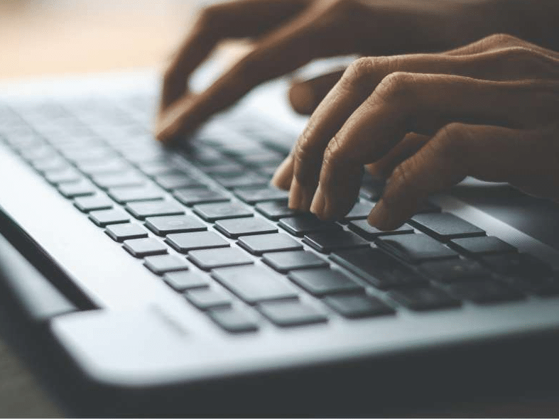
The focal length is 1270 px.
From where this photo was taken, how far away is the black key seen at [377, 268]? No need to be exact.
About 344 mm.
Tell me the distance from the viewpoint to the point at [327, 332]. No need to be exact.
About 305 mm.
What distance separates the point at [289, 271] from the camera? No need to be exact.
About 343 mm.
what is distance of the point at [506, 297] to the camera
No need to be exact.
About 326 mm.
How far apart are the point at [327, 332] and the black key seen at [377, 268] in real space, point to point? No need to be exact.
About 45 mm.
Report the depth value at the point at [101, 279]. No need to be exact.
About 337 mm.
I'm wondering how far the point at [506, 297] is from the point at [289, 271]. No need to be exact.
About 57 mm.
